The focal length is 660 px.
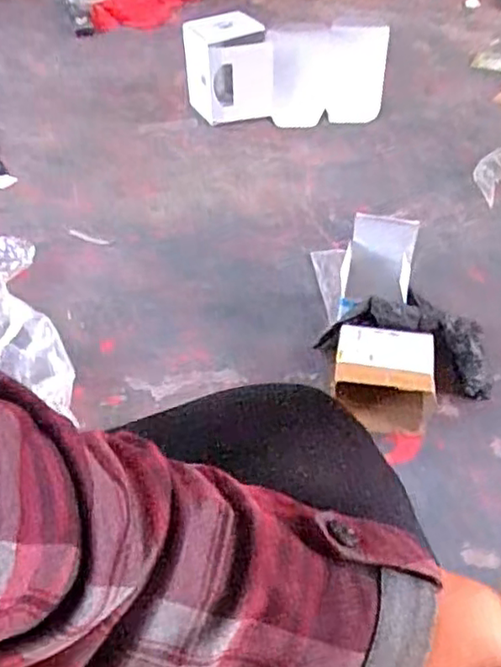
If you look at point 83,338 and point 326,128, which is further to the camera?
point 326,128

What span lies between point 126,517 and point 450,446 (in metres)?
0.707

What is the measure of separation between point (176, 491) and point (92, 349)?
31.89 inches

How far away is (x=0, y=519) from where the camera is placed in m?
0.216

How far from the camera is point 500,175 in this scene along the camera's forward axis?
1311mm

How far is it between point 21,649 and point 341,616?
139 millimetres

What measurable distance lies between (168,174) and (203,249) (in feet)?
0.926

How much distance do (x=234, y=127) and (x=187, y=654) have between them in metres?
1.396

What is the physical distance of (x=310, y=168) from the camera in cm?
139.6

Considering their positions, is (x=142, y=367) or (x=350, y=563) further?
(x=142, y=367)

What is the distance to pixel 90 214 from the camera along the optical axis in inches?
50.76

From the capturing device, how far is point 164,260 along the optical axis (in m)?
1.213

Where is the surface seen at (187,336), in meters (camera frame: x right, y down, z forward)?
(-0.108, 0.005, 1.117)

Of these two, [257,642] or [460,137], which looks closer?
[257,642]

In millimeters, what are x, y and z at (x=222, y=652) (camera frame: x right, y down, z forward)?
(-13, 142, 291)

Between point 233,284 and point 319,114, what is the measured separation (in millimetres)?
574

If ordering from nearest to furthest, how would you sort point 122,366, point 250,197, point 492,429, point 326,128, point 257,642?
1. point 257,642
2. point 492,429
3. point 122,366
4. point 250,197
5. point 326,128

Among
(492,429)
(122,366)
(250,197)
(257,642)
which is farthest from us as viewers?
(250,197)

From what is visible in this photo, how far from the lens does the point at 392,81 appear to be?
1526mm

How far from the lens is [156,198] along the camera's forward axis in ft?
4.502

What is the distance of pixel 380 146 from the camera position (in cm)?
139.8

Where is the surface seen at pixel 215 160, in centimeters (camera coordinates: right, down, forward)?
(-7.6, -37.7, 144.3)

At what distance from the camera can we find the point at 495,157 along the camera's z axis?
1331 millimetres
